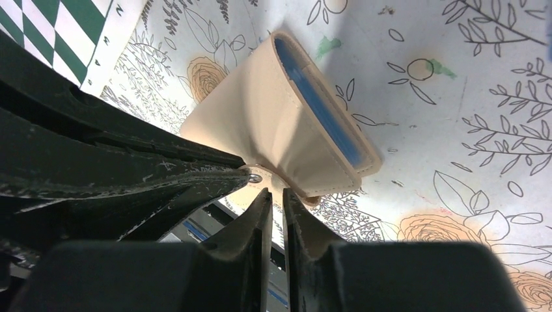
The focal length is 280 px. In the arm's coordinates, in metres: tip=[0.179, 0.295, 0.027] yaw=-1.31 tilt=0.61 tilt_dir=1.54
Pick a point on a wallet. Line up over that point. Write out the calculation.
Wallet: pixel (271, 117)
Spot straight below the gripper: (279, 191)
Offset right in the image ≈ -0.005 m
Offset up in the image ≈ 0.043 m
Image right, in the arm's axes = (cos(yaw), sin(yaw)) = (cos(-1.31), sin(-1.31)) = (0.258, -0.966)
Image up, in the arm's axes = (-sin(yaw), cos(yaw)) = (0.966, 0.258)
Move = offset right × image right + offset up × image up = -0.005 × (0.258, -0.966) + 0.043 × (0.966, 0.258) = (0.040, 0.016) m
Goal = tip + move = (0.179, 0.295) + (0.040, 0.016) = (0.219, 0.311) m
Length of the move = √(0.040² + 0.016²) = 0.043 m
Lined up before moving (within 0.02 m)? 0.043 ≥ 0.02, so no
